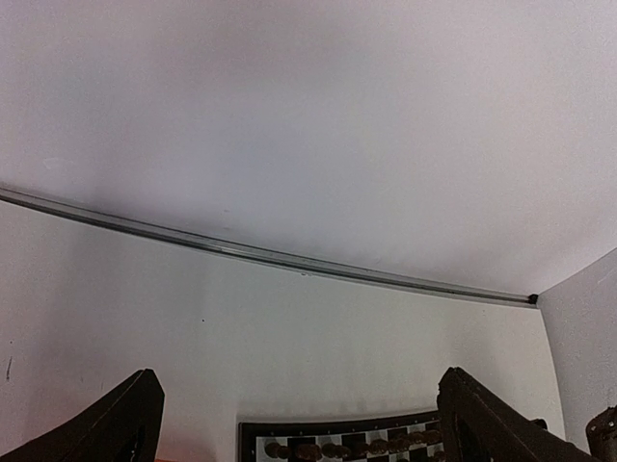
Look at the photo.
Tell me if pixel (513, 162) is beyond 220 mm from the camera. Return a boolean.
True
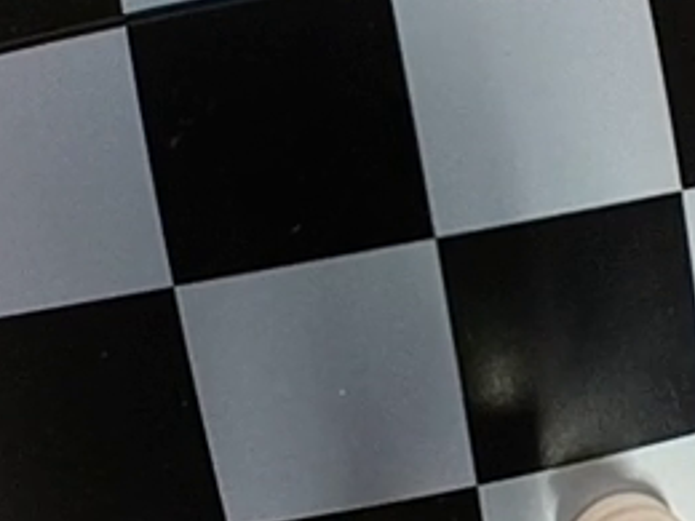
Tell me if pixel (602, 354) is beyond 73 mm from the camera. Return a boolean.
True
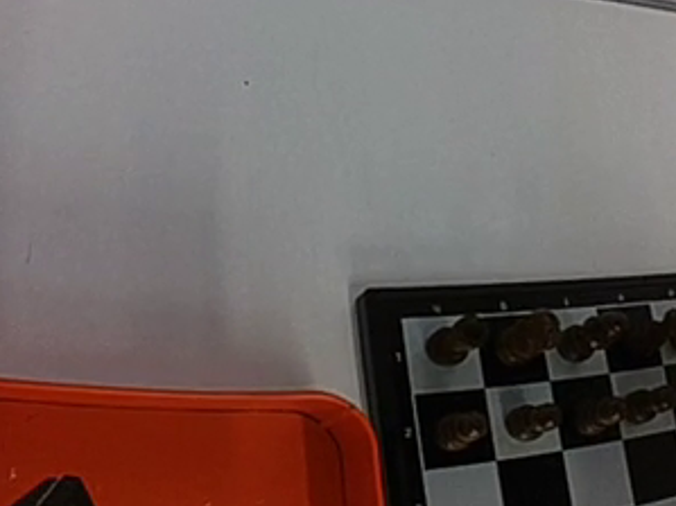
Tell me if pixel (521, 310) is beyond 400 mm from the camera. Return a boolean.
False
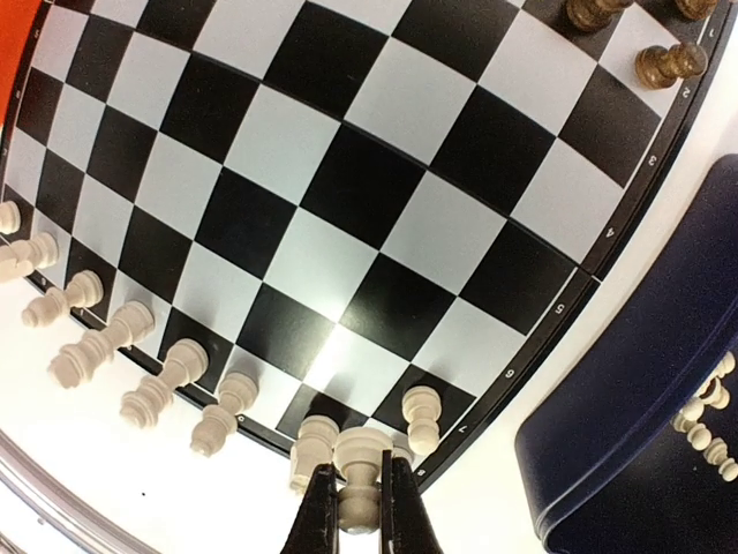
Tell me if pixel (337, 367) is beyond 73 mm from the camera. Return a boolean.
True
